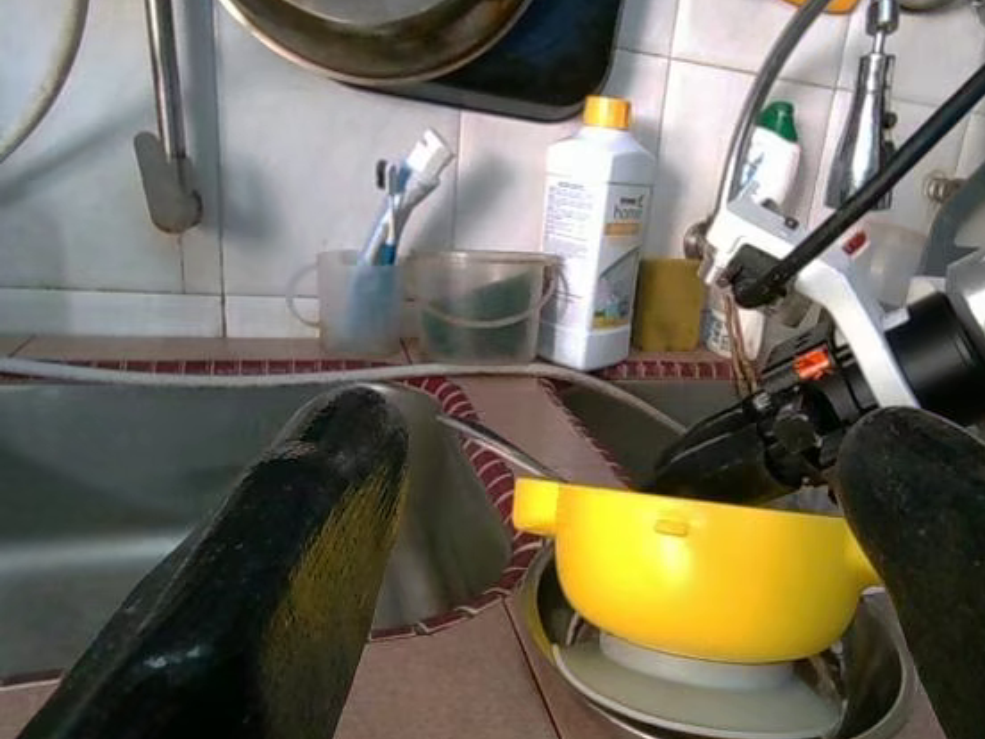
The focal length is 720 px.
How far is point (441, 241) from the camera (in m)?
0.662
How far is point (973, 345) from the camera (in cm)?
24.0
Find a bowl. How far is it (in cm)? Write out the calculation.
Location: (687, 577)
Edge pixels: (557, 561), (860, 599)
Span in pixels = √((860 - 557)² + (599 - 561)²) = 305 px
Actual span ≈ 9.9 cm
Depth = focal length × actual span / span in pixels = 720 × 9.9 / 305 = 23.4 cm
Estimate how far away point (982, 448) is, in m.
0.083
